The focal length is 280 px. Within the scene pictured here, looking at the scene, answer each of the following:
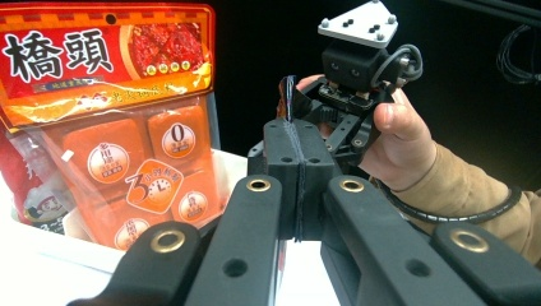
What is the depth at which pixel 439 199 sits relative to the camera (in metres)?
0.298

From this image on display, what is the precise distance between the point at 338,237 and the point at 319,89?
195mm

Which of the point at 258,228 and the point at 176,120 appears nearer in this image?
the point at 258,228

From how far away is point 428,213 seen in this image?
0.308m

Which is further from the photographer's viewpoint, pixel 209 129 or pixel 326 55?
pixel 209 129

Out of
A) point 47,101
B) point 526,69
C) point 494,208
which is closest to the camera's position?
point 47,101

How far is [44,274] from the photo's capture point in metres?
0.265

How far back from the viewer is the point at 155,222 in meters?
0.288

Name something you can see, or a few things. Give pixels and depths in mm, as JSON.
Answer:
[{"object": "clock", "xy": [153, 188], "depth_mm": 281}]

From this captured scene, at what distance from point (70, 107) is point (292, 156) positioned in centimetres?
21.7

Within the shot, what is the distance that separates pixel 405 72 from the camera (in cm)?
23.1

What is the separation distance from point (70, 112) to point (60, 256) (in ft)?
0.501

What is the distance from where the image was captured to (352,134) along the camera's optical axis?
215 mm

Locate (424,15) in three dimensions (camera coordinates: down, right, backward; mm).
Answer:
(-373, 417, -746)

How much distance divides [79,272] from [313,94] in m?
0.288

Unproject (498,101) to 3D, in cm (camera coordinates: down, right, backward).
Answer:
(-15.0, 65.6, -79.1)

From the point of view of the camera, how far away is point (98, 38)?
0.728 ft

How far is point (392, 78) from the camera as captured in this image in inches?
9.11
